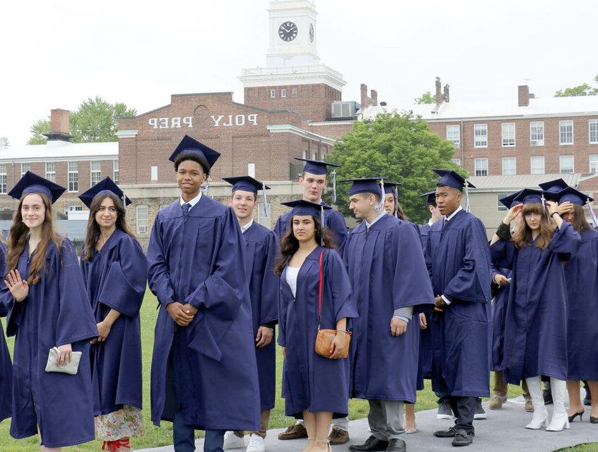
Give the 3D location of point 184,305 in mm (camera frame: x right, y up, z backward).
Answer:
(-836, -582, -6698)

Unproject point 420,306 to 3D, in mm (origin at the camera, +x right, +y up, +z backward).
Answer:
(1051, -690, -7924)

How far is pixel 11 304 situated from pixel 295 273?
2314 millimetres

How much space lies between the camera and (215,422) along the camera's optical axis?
22.1ft

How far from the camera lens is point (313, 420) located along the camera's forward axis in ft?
24.5

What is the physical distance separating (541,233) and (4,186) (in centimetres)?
7270

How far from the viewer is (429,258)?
354 inches

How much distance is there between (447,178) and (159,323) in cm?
337

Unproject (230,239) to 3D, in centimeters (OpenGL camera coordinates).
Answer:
(-52, -10, -695)

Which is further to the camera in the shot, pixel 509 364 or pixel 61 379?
pixel 509 364

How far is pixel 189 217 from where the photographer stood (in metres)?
6.98

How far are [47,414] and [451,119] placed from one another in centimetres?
7316

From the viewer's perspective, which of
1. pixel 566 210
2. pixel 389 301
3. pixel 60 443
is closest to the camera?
pixel 60 443

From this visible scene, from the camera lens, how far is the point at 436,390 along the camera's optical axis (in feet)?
28.6

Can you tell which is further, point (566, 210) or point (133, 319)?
point (566, 210)

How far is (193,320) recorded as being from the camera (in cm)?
680

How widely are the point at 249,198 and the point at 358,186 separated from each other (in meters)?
1.01

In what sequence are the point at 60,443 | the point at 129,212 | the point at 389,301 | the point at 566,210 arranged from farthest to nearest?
the point at 129,212, the point at 566,210, the point at 389,301, the point at 60,443

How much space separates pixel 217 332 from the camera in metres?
6.82

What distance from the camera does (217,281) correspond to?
6770mm

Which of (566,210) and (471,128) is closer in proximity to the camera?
(566,210)

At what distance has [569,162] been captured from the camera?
7566cm

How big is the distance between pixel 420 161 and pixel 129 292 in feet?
177
